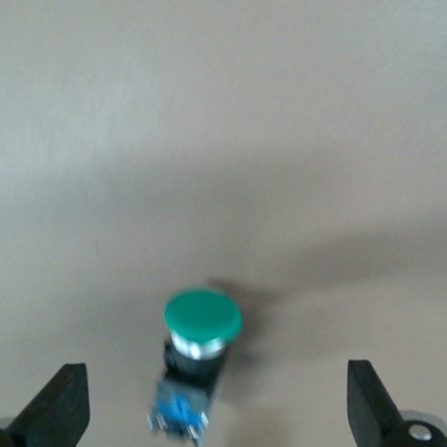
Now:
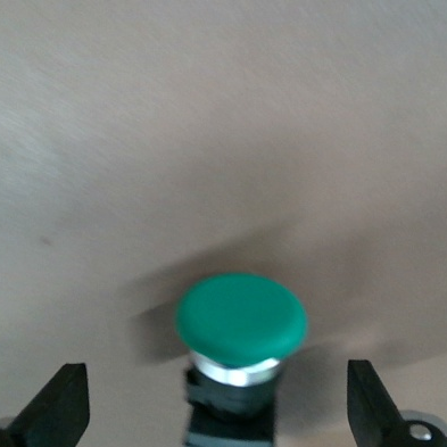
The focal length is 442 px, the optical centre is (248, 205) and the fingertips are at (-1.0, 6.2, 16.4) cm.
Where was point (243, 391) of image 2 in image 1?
[196, 362]
